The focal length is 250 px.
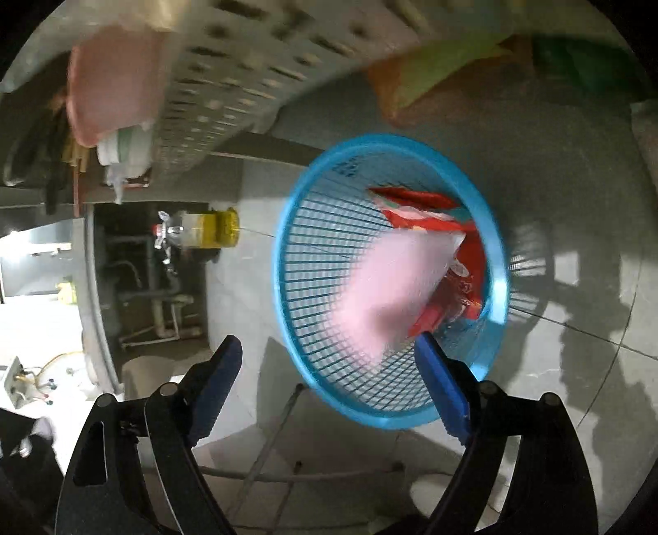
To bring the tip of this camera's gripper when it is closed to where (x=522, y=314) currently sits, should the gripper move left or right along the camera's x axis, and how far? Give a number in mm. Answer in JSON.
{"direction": "right", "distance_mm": 249}

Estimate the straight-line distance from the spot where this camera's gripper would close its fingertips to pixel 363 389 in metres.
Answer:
0.128

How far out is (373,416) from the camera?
180mm

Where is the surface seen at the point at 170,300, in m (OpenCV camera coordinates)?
(-1.007, 0.185, 1.395)

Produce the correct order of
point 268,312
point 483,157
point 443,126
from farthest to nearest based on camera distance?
point 268,312 > point 443,126 > point 483,157

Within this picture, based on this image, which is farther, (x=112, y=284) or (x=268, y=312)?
(x=112, y=284)

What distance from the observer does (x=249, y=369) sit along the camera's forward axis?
3.290ft

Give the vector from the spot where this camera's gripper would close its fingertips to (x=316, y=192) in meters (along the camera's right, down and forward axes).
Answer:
(-0.012, -0.122, 0.136)

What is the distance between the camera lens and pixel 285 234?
0.935 feet

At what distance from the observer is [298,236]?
0.294m

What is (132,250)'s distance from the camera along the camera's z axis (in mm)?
1099

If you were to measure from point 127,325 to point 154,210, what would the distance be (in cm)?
79.0

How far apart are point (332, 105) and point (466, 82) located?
0.314m

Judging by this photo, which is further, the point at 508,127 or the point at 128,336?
the point at 128,336

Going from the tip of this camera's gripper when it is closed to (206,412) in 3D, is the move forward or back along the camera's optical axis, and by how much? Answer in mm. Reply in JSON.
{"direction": "back", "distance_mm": 61}

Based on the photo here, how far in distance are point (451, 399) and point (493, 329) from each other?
5.9 cm

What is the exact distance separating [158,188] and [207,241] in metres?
0.297

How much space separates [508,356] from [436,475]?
0.281 m

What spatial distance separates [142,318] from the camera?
1337 millimetres

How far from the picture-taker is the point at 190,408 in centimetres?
6.3

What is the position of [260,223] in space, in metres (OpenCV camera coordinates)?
(-0.216, -0.156, 0.797)

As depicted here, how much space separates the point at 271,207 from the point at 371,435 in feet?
2.197

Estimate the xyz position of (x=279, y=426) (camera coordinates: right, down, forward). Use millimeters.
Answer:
(-118, 393, 545)

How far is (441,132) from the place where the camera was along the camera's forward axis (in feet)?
1.016

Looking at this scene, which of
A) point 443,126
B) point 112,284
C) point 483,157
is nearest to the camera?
point 483,157

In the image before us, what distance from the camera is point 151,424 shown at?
49 millimetres

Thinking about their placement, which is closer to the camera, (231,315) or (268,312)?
(268,312)
